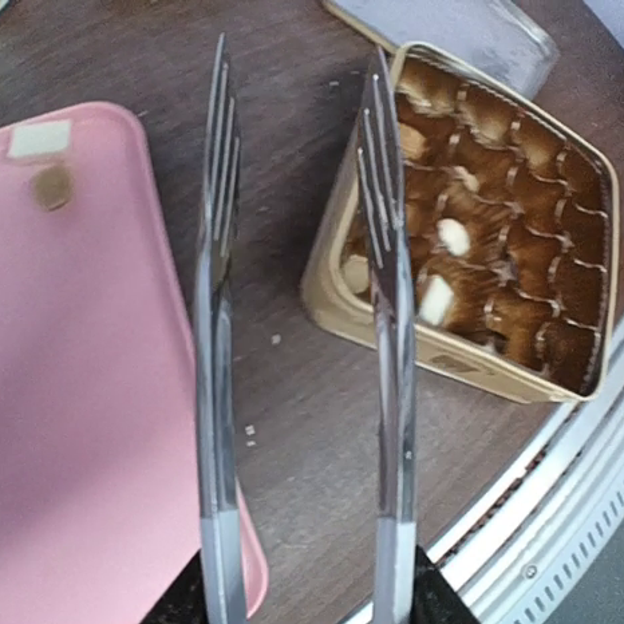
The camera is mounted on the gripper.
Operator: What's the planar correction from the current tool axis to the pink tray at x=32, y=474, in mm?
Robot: left by 146 millimetres, down by 63 millimetres
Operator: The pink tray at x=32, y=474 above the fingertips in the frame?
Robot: yes
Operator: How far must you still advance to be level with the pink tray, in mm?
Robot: approximately 87 millimetres
